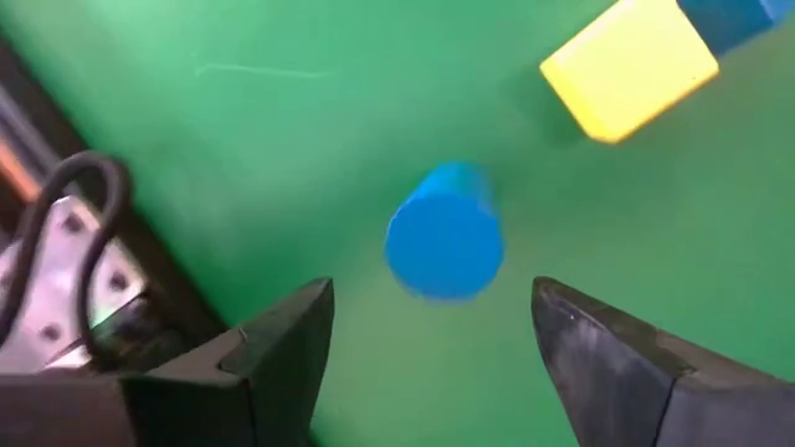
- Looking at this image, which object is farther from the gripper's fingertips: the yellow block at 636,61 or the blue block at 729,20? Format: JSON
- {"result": "blue block"}
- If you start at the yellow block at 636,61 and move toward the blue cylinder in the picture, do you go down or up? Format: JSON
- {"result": "down"}
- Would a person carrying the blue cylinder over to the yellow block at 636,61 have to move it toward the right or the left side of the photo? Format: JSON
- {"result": "right"}
